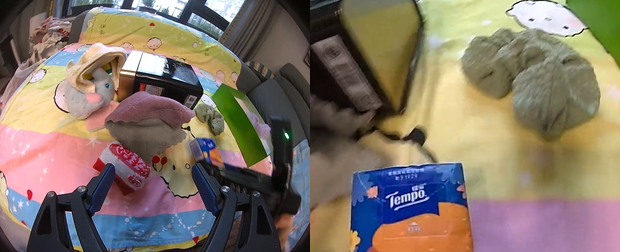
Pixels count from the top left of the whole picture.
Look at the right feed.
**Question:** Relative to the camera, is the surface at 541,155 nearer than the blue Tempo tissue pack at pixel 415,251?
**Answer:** No.

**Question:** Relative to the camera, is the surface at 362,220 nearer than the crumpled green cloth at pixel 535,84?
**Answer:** Yes.

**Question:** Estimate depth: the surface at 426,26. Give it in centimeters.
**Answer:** Approximately 24.9 centimeters.

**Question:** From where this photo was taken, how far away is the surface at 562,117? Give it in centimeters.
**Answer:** Approximately 15.0 centimeters.

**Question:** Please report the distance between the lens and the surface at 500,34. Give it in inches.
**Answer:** Approximately 7.6 inches.

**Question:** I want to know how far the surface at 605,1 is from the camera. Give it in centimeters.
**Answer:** Approximately 18.7 centimeters.

